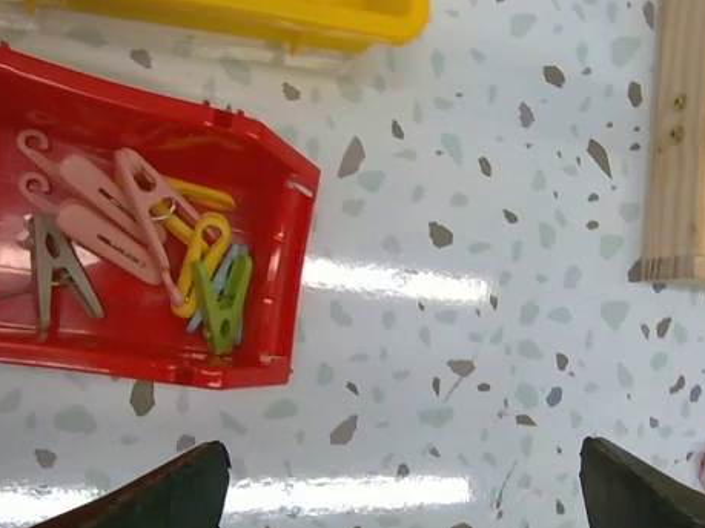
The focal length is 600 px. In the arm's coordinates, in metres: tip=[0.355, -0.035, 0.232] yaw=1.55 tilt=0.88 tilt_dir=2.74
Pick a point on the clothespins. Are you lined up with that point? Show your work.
Clothespins: at (162, 232)
Going straight down, the gripper lands at: (276, 380)
Error right in the picture: about -0.054 m
Error up in the picture: about 0.075 m
Picture right, in the arm's axes = (cos(yaw), sin(yaw)) = (cos(1.55), sin(1.55)) = (0.021, 1.000)
Picture up, in the arm's axes = (-sin(yaw), cos(yaw)) = (-1.000, 0.021)
Move = error right * picture right + error up * picture up = -0.054 * (0.021, 1.000) + 0.075 * (-1.000, 0.021) = (-0.076, -0.052) m
New position = tip + move = (0.355, -0.035) + (-0.076, -0.052) = (0.279, -0.087) m
Distance to move = sqrt((-0.076)^2 + (-0.052)^2) = 0.092 m
Lined up (within 0.02 m)? 0.092 >= 0.02, so no
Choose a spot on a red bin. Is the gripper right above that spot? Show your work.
Red bin: at (294, 235)
Going straight down, the gripper lands at: (276, 380)
Error right in the picture: about 0.010 m
Error up in the picture: about 0.076 m
Picture right, in the arm's axes = (cos(yaw), sin(yaw)) = (cos(1.55), sin(1.55)) = (0.021, 1.000)
Picture up, in the arm's axes = (-sin(yaw), cos(yaw)) = (-1.000, 0.021)
Move = error right * picture right + error up * picture up = 0.010 * (0.021, 1.000) + 0.076 * (-1.000, 0.021) = (-0.076, 0.012) m
New position = tip + move = (0.355, -0.035) + (-0.076, 0.012) = (0.279, -0.023) m
Distance to move = sqrt((-0.076)^2 + 0.012^2) = 0.077 m
Lined up (within 0.02 m)? 0.077 >= 0.02, so no
